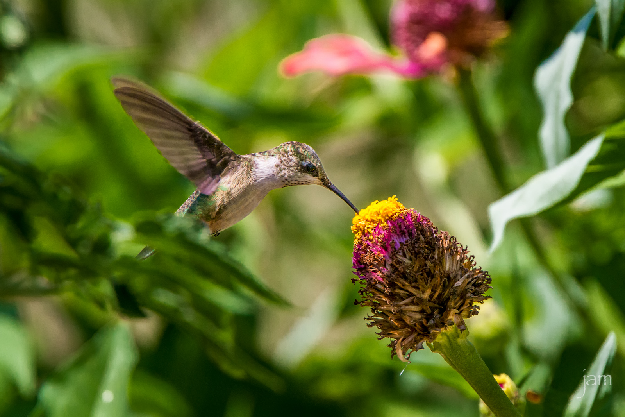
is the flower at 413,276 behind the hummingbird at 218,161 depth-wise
no

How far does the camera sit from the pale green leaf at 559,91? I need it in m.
The pale green leaf at 559,91 is at a depth of 0.365 metres.

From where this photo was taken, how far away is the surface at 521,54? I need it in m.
From the viewpoint of this photo, the surface at 521,54 is 0.540 metres away.

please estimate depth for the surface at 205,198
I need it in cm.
Seen from the camera, the surface at 205,198 lies at a depth of 38.7 centimetres.

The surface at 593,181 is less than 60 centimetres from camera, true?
yes

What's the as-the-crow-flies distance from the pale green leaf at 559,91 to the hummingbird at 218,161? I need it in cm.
The distance of the pale green leaf at 559,91 from the hummingbird at 218,161 is about 13.2 centimetres.

